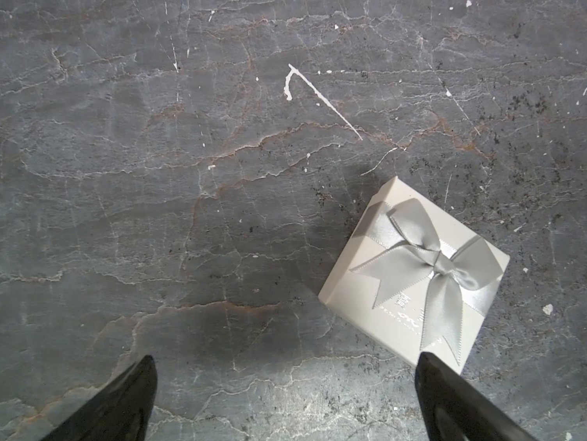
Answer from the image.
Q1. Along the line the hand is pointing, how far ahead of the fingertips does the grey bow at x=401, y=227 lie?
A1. Something like 57 millimetres.

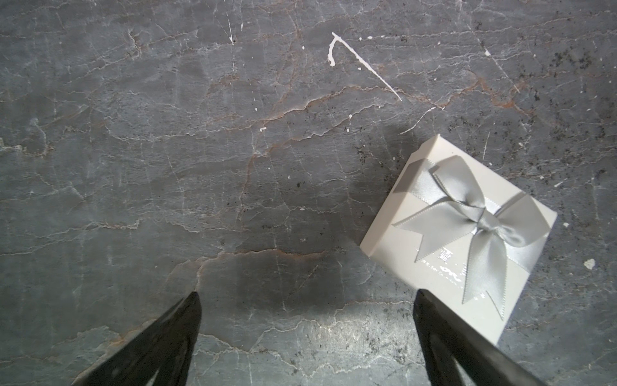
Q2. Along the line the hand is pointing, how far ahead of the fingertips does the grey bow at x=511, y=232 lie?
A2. Something like 24 millimetres.

